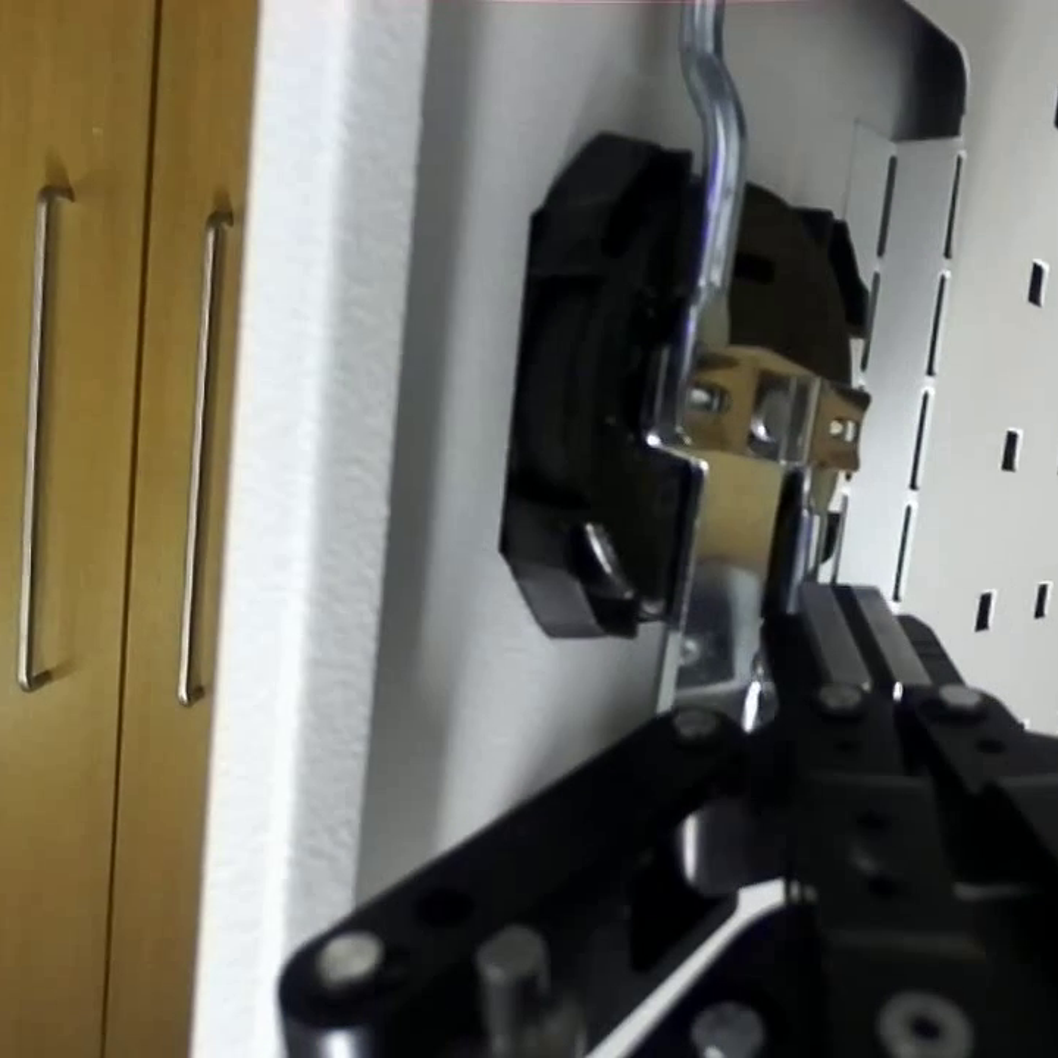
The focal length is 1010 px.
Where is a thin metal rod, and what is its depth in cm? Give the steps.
Pixel: (190, 688)
Edges: (188, 706), (218, 210)
Span in the image = √((218 − 188)² + (706 − 210)²) = 497 px
Real span ≈ 67.5 cm
Depth = focal length × real span ÷ span in the image = 1010 × 67.5 ÷ 497 = 137.2 cm
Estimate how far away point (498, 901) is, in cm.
9.4
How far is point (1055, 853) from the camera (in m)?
0.092
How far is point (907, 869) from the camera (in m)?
0.088
